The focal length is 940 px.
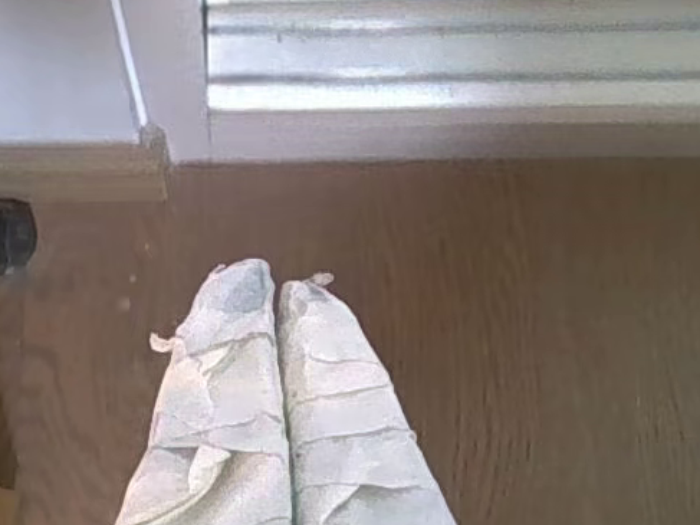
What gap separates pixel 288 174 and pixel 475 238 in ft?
0.51

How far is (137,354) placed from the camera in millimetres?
702

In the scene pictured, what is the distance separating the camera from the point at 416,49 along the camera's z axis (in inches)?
28.85

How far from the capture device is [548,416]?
726 millimetres

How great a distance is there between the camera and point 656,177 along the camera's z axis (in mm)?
799

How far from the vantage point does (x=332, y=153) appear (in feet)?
2.50

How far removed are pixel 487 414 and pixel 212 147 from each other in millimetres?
295

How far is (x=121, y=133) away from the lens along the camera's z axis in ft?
2.22

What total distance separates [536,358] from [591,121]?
181 millimetres

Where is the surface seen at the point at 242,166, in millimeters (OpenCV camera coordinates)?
(-89, -77, 763)

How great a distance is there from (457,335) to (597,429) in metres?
0.12

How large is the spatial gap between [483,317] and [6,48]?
40.2 centimetres

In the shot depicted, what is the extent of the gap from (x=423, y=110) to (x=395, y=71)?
36 millimetres

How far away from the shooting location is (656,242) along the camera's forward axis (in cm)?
78.1

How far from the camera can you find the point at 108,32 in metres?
0.56

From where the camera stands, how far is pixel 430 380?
2.373 feet

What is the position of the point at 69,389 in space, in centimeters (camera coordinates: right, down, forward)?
(-21.4, 9.6, 68.7)

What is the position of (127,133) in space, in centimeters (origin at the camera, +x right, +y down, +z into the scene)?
(-16.4, -9.5, 67.7)
